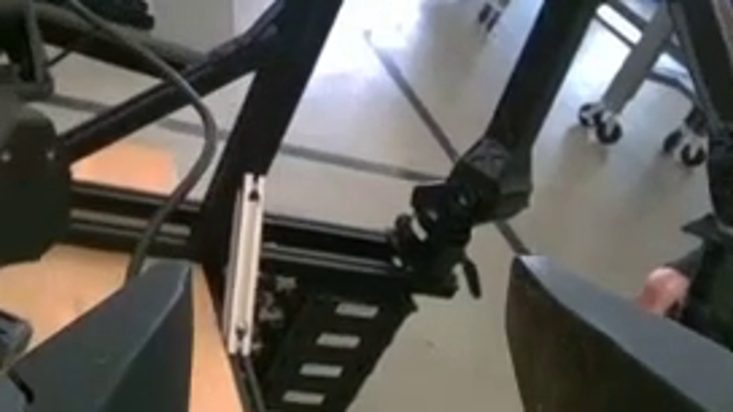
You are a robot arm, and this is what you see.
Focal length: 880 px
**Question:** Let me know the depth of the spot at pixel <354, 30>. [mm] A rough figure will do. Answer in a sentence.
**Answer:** The camera sees the spot at pixel <354, 30> at a depth of 4064 mm.

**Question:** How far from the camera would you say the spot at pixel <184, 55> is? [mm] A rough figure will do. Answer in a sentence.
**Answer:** The camera sees the spot at pixel <184, 55> at a depth of 973 mm.

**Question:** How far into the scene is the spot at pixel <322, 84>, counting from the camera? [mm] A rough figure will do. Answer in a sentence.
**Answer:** The camera is separated from the spot at pixel <322, 84> by 3377 mm.

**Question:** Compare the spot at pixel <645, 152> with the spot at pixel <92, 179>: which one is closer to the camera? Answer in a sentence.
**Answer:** Between the spot at pixel <645, 152> and the spot at pixel <92, 179>, the one that comes first in depth is the spot at pixel <92, 179>.

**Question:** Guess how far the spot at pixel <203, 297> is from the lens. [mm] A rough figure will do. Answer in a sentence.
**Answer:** The camera depth at the spot at pixel <203, 297> is 763 mm.

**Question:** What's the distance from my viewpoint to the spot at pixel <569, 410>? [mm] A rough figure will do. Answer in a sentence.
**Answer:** Relative to the camera, the spot at pixel <569, 410> sits at a depth of 92 mm.

